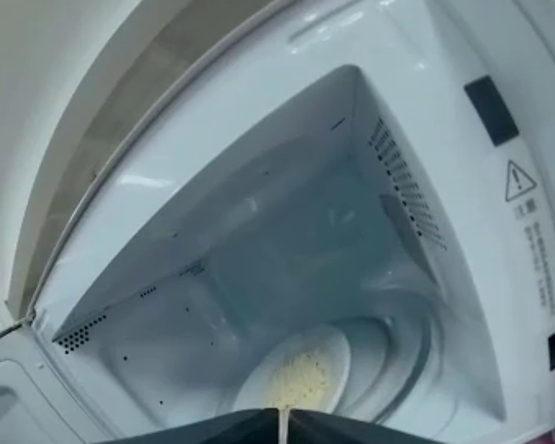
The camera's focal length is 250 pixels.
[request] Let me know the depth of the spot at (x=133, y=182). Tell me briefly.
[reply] It's 0.101 metres away.
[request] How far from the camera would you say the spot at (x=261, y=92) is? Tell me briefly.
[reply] Around 0.083 metres.
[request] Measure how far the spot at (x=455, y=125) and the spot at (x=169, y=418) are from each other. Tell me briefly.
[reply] About 0.316 metres, straight-line.
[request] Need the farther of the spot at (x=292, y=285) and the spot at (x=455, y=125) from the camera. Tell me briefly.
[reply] The farther one is the spot at (x=292, y=285).
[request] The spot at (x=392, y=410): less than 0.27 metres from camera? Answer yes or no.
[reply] yes
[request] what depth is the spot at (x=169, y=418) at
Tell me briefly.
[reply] It's roughly 0.198 metres from the lens.
